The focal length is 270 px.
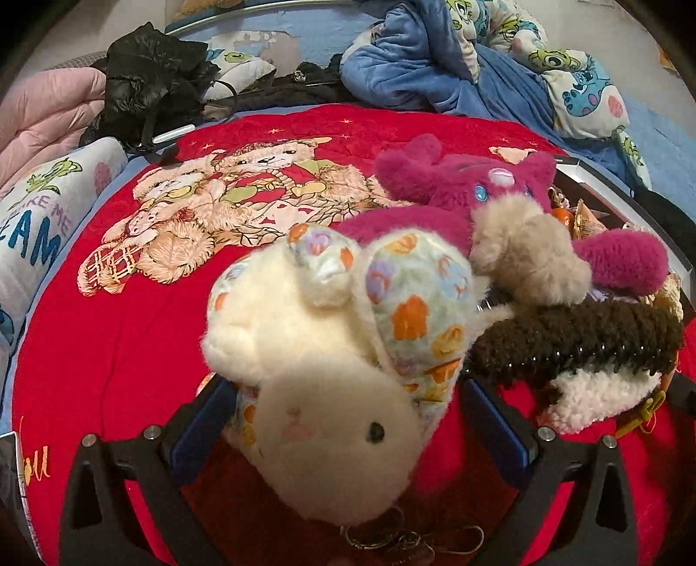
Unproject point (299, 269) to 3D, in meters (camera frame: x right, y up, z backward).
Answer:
(-0.016, 0.009, -0.084)

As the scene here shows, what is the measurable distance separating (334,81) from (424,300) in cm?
92.0

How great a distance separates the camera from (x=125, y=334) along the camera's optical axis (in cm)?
11.5

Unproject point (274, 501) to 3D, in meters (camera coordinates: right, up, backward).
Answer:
(-0.028, -0.076, -0.076)

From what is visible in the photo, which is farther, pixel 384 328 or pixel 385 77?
pixel 385 77

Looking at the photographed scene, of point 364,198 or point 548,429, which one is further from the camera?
point 364,198

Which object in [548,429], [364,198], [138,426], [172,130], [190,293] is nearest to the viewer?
[548,429]

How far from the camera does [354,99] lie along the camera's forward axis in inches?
25.34

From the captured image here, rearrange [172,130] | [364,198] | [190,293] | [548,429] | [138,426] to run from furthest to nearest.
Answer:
[172,130]
[364,198]
[190,293]
[138,426]
[548,429]

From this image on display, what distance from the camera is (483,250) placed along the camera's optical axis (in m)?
0.115

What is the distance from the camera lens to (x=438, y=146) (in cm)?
25.0

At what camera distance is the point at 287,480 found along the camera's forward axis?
68 millimetres

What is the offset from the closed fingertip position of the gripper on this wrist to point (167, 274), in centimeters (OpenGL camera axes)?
(-12.0, 5.1, -1.6)

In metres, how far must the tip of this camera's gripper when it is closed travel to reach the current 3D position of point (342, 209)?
0.127

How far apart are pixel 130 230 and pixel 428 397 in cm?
27.8

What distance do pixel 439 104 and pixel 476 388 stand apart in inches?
30.78

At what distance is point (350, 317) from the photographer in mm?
81

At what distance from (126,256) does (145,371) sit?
12.1 cm

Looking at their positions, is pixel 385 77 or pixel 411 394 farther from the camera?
pixel 385 77

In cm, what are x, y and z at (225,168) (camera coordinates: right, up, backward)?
(-15.1, 15.9, -27.4)

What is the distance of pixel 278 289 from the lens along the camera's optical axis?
8.5cm

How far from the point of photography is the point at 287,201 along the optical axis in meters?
0.209

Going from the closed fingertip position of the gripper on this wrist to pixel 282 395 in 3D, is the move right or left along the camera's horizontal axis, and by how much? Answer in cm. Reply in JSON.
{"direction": "left", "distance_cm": 2.0}

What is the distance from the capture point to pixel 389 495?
0.223ft

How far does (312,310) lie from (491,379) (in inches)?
3.25

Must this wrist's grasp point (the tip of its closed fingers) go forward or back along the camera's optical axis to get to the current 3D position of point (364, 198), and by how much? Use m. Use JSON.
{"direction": "forward", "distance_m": 0.087}

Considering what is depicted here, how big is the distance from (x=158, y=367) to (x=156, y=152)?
0.606m
